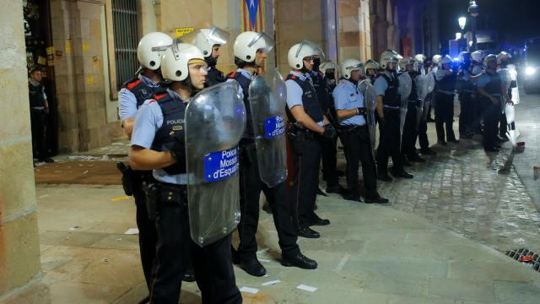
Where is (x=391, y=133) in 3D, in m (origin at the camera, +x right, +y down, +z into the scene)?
(1.88, -0.28, 9.39)

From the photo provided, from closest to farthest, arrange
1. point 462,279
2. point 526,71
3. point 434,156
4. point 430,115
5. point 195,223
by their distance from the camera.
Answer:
point 195,223, point 462,279, point 434,156, point 430,115, point 526,71

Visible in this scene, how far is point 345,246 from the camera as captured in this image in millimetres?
5688

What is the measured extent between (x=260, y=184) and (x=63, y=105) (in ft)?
29.5

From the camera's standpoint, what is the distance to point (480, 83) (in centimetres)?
1201

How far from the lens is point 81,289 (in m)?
4.64

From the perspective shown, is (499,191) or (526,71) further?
(526,71)

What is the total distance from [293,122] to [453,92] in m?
8.03

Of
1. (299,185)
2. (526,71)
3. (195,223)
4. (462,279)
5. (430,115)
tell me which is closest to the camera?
(195,223)

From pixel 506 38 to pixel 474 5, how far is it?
30258 mm

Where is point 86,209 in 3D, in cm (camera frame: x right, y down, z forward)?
(-225, 70, 742)

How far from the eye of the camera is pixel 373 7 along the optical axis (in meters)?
20.1

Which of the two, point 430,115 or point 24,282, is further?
point 430,115

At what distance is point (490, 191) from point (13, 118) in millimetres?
6876

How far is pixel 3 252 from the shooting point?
11.2 ft

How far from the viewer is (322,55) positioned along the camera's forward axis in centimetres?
654

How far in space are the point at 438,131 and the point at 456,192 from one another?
15.4ft

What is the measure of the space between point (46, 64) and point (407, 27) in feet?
69.5

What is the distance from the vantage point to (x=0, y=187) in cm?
340

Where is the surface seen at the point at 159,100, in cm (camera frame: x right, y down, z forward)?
(-61, -29, 334)

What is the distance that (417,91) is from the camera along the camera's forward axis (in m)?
10.7

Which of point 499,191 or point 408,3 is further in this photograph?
point 408,3

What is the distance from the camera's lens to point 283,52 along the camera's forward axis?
11617mm
